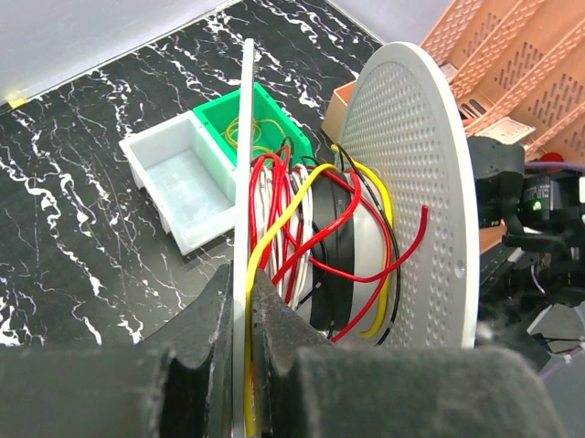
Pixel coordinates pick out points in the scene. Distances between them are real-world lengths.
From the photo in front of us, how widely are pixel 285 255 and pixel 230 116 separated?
52.7cm

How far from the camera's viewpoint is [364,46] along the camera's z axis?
2.730 ft

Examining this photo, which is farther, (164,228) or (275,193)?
(164,228)

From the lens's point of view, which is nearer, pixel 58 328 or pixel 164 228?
pixel 58 328

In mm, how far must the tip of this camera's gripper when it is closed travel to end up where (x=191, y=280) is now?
425

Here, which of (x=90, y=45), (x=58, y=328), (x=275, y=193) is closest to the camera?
(x=275, y=193)

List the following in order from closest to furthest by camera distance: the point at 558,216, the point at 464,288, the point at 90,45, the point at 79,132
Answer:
the point at 464,288 → the point at 558,216 → the point at 79,132 → the point at 90,45

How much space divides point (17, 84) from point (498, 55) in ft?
2.73

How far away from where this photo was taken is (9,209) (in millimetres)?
542

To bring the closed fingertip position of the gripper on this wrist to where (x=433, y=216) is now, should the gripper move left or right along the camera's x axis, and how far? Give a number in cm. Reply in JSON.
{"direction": "right", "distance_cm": 6.4}

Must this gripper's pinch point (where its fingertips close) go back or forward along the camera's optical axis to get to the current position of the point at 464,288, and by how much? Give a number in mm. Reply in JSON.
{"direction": "back", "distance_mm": 35}

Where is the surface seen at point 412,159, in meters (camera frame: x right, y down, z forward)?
(0.043, -0.022, 0.149)

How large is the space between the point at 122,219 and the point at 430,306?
1.739 feet

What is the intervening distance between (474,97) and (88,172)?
719mm

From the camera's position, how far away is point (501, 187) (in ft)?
1.41

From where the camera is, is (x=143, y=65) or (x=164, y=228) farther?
(x=143, y=65)

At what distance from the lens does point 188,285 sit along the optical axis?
1.788 ft

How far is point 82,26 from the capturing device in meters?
0.64

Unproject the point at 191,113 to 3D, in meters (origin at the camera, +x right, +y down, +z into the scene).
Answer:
(-0.152, -0.159, 0.582)

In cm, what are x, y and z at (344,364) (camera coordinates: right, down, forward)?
(0.4, 1.2, 3.3)

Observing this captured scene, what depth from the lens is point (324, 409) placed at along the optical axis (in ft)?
0.10

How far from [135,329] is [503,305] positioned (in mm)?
530

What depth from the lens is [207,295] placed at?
10.6 cm

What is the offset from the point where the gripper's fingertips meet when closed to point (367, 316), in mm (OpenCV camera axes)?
(50, 21, 20)

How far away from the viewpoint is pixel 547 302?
591 millimetres

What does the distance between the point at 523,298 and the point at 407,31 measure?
56.5 cm

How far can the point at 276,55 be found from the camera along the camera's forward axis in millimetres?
780
